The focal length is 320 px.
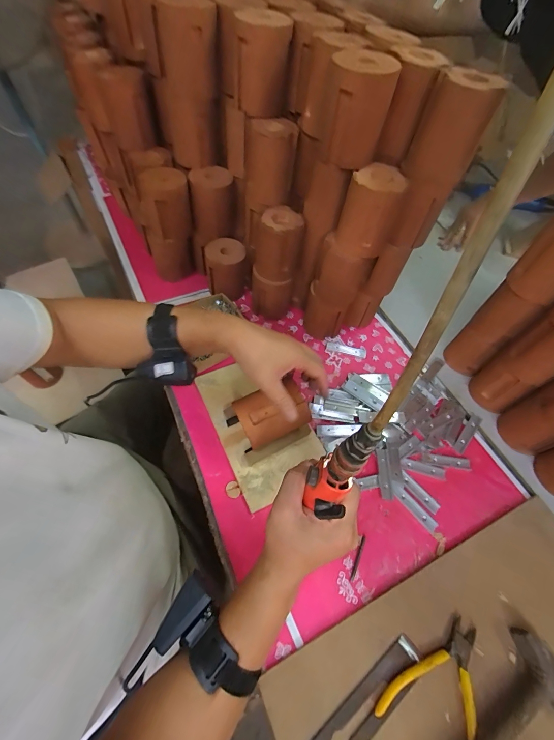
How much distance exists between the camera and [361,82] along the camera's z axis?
351 millimetres

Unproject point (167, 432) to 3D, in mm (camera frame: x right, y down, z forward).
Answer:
(-232, 133, 671)

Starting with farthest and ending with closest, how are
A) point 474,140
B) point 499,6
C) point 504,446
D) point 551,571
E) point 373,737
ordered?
1. point 499,6
2. point 504,446
3. point 551,571
4. point 474,140
5. point 373,737

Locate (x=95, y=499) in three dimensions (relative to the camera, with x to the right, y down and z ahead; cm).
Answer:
(-18.5, 13.1, 32.4)

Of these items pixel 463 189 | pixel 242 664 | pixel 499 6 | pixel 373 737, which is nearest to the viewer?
pixel 242 664

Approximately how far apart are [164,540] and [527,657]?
18.38 inches

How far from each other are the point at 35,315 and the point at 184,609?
348mm

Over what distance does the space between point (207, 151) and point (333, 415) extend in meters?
0.509

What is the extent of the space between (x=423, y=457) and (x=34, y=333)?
560mm

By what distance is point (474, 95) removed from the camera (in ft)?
1.177

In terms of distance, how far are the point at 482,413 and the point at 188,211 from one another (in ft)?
2.100

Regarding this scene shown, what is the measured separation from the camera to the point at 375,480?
49.7cm

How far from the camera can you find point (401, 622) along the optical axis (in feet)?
1.305

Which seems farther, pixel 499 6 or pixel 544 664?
pixel 499 6

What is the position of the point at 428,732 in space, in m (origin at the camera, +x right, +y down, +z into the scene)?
(0.165, 0.395, 0.346)

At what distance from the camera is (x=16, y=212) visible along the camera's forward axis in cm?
194.9

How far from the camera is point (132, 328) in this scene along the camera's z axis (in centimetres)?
39.2

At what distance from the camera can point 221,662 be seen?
0.288 metres

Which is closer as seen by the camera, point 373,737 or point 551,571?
point 373,737

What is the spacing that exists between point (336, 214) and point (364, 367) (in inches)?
10.94

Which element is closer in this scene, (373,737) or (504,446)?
(373,737)

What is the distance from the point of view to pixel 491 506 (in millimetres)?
485

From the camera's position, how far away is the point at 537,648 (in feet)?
1.233
